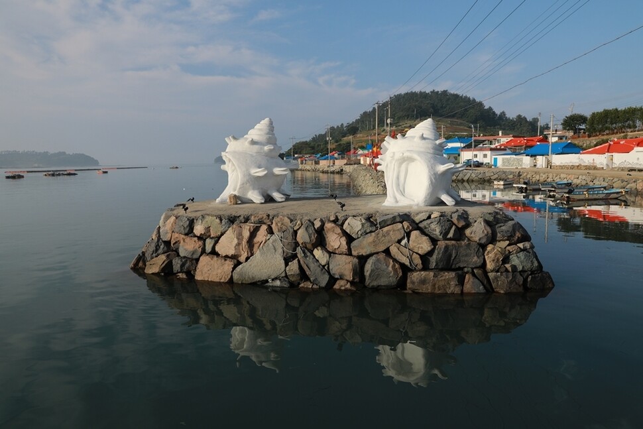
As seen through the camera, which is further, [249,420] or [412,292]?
[412,292]

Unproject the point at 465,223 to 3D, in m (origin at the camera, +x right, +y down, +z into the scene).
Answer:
(2.78, 0.17, 8.48)

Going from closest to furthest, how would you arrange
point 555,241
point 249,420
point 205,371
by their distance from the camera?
point 249,420 < point 205,371 < point 555,241

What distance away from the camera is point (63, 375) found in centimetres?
562

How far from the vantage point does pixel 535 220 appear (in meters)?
17.9

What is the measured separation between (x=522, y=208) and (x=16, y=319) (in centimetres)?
2119

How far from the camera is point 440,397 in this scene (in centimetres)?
510

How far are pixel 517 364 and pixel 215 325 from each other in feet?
15.2

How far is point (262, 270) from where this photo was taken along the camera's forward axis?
894cm

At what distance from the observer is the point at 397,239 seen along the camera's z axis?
8.45 m

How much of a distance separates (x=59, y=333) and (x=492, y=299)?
7.37m

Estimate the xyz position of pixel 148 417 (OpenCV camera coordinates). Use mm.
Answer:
(-1878, 2198, 4742)

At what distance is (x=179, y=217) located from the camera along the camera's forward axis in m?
9.79

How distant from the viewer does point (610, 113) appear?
54.1 m

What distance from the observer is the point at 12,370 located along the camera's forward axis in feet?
18.8

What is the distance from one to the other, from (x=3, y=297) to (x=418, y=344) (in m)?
7.96

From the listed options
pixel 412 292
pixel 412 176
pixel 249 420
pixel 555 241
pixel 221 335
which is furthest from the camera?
pixel 555 241

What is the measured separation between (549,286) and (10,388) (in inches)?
350

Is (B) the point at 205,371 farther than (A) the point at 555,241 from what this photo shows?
No

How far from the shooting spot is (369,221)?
872 centimetres

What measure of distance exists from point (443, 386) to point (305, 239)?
415cm

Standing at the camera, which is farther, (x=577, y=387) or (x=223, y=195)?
(x=223, y=195)

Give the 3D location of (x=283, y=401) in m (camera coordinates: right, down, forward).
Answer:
(-0.44, 2.15, 5.03)
